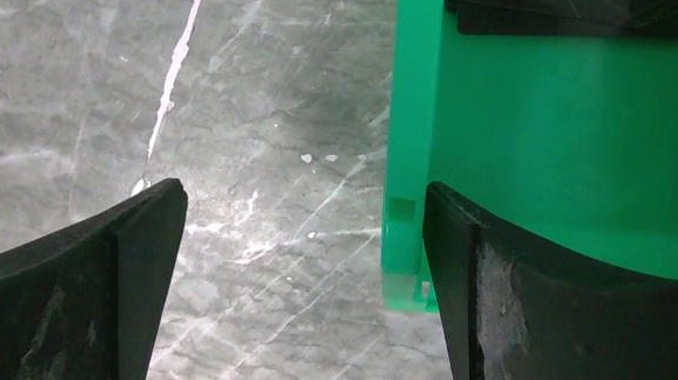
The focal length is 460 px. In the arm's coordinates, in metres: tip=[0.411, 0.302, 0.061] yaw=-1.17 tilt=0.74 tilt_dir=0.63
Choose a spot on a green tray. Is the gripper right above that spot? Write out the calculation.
Green tray: pixel (416, 90)
Going straight down, the gripper lands at: (335, 154)
Error right in the image ≈ 0.032 m
Error up in the image ≈ 0.033 m
Image right, in the arm's axes = (cos(yaw), sin(yaw)) = (cos(-1.17), sin(-1.17)) = (0.390, -0.921)
Image up, in the arm's axes = (-sin(yaw), cos(yaw)) = (0.921, 0.390)
Move = error right × image right + error up × image up = 0.032 × (0.390, -0.921) + 0.033 × (0.921, 0.390) = (0.043, -0.017) m
Goal = tip + move = (0.411, 0.302) + (0.043, -0.017) = (0.454, 0.285) m
Length of the move = √(0.043² + (-0.017)²) = 0.046 m
Lined up (within 0.02 m)? 0.046 ≥ 0.02, so no
